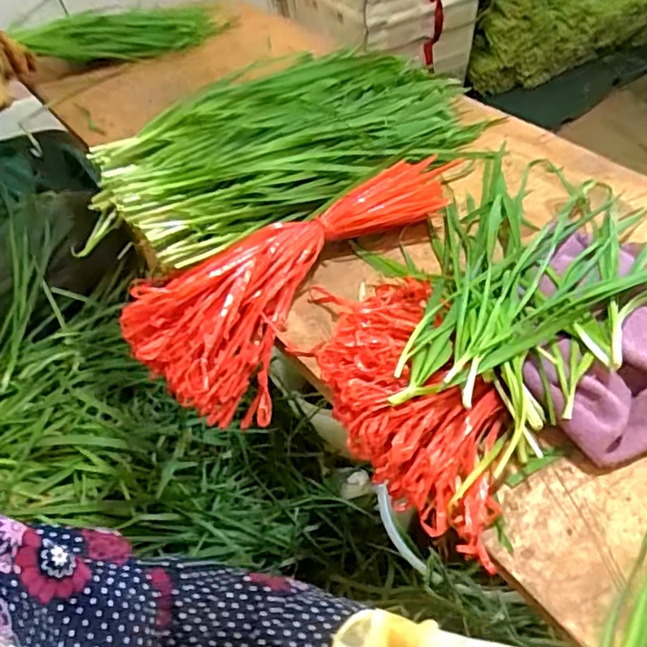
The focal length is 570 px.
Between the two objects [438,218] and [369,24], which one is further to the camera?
[369,24]

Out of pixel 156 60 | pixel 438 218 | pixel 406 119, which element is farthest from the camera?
pixel 156 60

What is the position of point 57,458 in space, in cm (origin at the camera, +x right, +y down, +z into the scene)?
(-32.4, 16.4, 69.3)

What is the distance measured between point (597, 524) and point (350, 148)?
1.507 ft

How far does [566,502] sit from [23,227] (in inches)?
34.58

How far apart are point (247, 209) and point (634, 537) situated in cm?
43.8

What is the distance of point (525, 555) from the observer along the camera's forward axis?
385mm

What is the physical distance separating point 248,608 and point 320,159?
0.462 m

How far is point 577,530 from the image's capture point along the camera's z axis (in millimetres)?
393

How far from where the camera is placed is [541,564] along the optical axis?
0.380 meters

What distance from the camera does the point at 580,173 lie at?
26.81 inches

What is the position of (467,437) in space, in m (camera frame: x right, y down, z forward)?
(0.104, 0.083, 0.413)

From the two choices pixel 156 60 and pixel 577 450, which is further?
pixel 156 60

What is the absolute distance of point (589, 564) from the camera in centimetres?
37.8

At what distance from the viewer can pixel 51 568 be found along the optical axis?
0.270 metres

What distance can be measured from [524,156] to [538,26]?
1.741 metres

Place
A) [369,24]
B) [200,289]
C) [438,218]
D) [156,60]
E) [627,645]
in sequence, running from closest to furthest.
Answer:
[627,645]
[200,289]
[438,218]
[156,60]
[369,24]

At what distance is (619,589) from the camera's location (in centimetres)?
36.4

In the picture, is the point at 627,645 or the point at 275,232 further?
the point at 275,232

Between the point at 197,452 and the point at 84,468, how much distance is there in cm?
15.4

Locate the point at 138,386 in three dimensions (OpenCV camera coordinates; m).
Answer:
(-0.273, 0.093, 0.839)

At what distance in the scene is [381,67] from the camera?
2.752 feet

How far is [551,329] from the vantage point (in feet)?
1.431
